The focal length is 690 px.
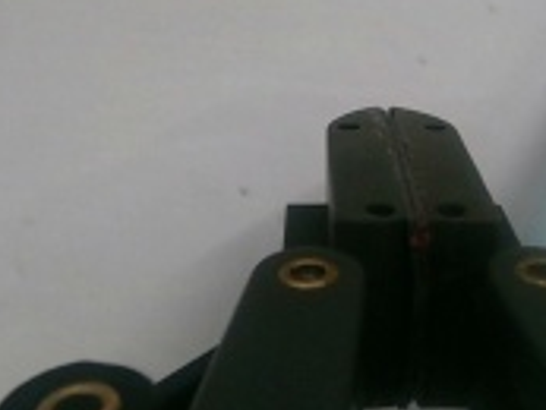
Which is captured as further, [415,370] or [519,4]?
[519,4]

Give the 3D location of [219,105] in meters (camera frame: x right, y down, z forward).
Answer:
(-0.011, -0.021, 0.144)

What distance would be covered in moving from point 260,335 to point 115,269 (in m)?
0.064

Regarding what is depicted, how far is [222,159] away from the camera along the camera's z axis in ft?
0.450

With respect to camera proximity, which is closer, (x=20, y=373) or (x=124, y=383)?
(x=124, y=383)

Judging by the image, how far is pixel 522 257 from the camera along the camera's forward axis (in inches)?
3.09

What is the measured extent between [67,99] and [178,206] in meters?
0.037

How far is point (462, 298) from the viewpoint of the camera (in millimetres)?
82

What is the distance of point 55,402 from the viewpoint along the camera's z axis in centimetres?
6.5

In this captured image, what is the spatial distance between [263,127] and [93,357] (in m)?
0.055

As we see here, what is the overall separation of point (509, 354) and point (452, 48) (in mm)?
94

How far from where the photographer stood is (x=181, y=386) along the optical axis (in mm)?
70

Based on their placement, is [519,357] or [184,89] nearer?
[519,357]

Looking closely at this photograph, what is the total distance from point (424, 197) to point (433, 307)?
0.014 metres

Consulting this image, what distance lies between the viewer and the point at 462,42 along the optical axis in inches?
5.85

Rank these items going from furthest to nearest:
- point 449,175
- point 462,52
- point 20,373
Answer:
point 462,52
point 20,373
point 449,175

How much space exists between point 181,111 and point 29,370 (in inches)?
2.27

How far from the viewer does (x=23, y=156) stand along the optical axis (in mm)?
141

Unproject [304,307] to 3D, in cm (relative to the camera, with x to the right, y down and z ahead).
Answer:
(0.3, 1.1, 7.2)

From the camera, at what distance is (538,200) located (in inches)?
4.85

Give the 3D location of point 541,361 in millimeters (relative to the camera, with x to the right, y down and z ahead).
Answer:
(25, 15, 62)

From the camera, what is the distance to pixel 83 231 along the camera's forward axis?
0.430ft

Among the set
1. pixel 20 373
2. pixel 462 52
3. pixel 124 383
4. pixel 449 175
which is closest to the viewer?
pixel 124 383
